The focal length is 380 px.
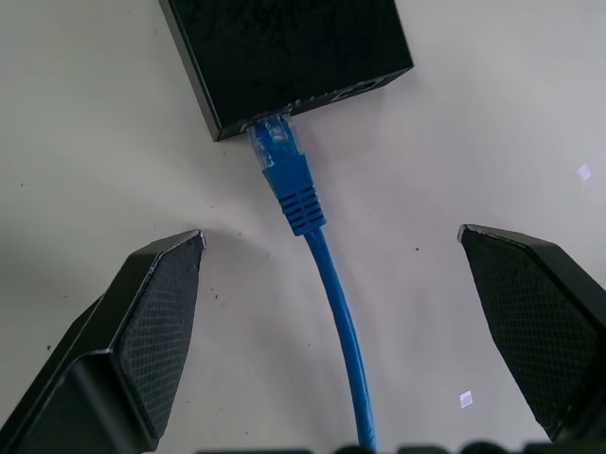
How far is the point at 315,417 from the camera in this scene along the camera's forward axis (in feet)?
0.372

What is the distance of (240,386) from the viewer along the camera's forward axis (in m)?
0.107

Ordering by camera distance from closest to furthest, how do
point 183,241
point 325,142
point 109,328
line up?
point 109,328 < point 183,241 < point 325,142

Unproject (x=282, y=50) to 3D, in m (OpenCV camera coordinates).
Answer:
(-0.004, -0.043, 0.092)

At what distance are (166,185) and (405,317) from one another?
85 millimetres

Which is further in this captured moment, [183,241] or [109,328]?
[183,241]

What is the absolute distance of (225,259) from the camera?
0.350ft

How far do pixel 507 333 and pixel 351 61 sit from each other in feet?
0.248

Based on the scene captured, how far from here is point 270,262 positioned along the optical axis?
0.110m

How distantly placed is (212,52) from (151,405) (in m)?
0.076

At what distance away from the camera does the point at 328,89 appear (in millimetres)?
96

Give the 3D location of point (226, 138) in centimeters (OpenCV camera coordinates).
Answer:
(-2.0, -2.4, 10.4)

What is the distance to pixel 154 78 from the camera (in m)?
0.098

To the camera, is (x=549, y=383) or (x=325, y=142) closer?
(x=549, y=383)

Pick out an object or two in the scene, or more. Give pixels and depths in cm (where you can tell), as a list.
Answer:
- small black box (285, 52): 9.2 cm
- blue Ethernet cable (336, 313)

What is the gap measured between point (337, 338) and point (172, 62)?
0.303 ft

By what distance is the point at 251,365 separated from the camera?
0.108 meters

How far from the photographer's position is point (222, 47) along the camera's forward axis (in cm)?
8.7
